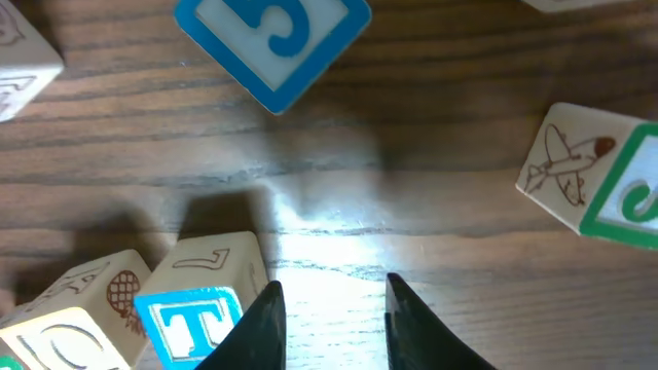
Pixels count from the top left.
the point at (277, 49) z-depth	6.9 cm
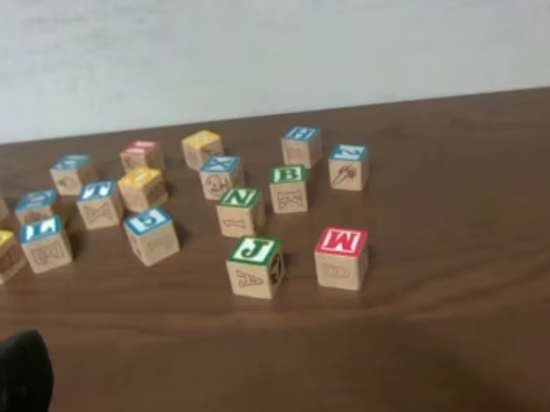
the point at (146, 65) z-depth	58.8 cm
